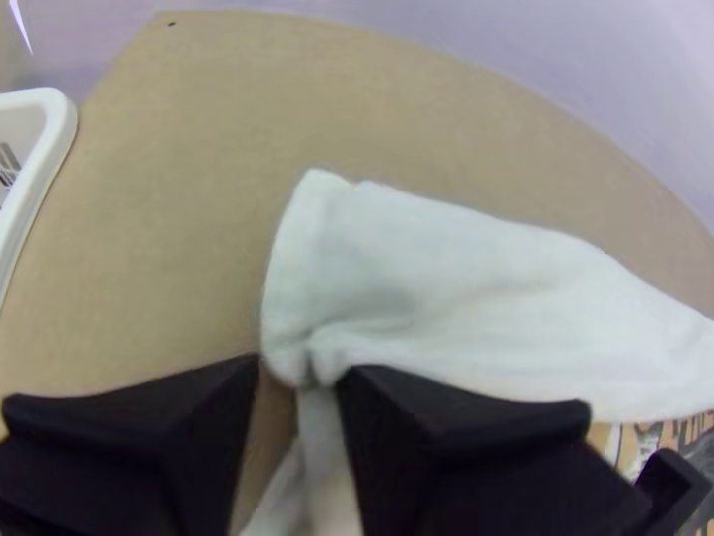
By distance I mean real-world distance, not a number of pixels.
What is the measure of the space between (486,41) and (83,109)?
40.4cm

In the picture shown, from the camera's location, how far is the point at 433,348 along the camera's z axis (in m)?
0.124

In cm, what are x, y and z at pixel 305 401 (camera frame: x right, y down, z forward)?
(-1.7, 4.8, 11.6)

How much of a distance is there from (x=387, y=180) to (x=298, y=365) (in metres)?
0.104

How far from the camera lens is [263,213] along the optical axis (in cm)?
14.8

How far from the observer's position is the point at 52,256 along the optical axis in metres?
0.114

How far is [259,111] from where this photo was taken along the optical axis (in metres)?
0.171

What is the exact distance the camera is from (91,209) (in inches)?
5.04

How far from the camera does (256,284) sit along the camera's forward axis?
0.136 m

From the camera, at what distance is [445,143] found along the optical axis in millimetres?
194

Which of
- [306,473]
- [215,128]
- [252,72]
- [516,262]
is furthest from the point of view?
[252,72]

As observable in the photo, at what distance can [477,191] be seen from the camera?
0.185 meters

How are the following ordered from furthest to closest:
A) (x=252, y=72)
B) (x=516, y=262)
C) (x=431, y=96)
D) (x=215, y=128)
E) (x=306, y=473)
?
(x=431, y=96), (x=252, y=72), (x=215, y=128), (x=516, y=262), (x=306, y=473)

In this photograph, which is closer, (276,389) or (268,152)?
(276,389)

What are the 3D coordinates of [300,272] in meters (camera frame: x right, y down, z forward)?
(-0.020, 0.002, 0.121)

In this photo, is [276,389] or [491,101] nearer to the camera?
[276,389]

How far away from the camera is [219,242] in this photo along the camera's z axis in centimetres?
13.8

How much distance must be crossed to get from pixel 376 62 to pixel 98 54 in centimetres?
43.9

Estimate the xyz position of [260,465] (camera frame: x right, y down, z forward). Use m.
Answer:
(-0.034, 0.075, 0.110)

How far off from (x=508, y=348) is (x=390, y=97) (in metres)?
0.160

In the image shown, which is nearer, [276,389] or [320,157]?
[276,389]

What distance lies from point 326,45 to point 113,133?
0.157 meters

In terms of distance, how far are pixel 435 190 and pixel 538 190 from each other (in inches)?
3.35
